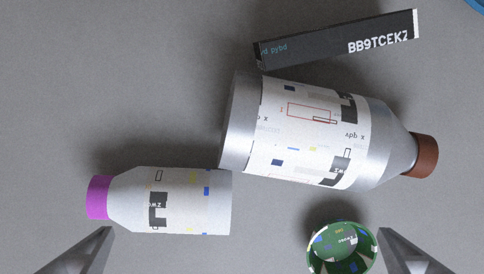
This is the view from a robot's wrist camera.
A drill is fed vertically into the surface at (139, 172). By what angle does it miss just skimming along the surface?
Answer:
15 deg
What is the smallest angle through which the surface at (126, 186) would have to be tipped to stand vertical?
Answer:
39 deg
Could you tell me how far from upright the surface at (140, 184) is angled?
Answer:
40 deg
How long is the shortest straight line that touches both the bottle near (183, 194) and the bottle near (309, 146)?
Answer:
0.7 centimeters
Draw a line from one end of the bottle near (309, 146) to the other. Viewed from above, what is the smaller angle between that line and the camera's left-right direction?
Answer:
12 deg
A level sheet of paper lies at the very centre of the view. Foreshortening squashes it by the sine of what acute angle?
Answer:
74 deg
